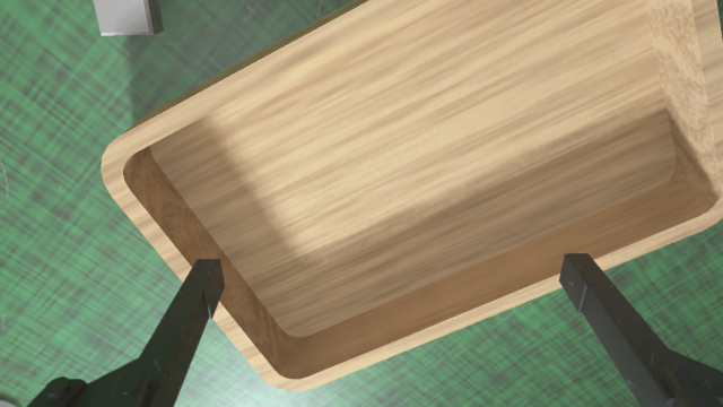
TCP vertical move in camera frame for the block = up
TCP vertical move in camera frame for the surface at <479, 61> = up
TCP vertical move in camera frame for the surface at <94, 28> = up
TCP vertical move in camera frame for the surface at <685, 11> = up
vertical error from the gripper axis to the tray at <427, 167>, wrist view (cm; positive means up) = 0.5
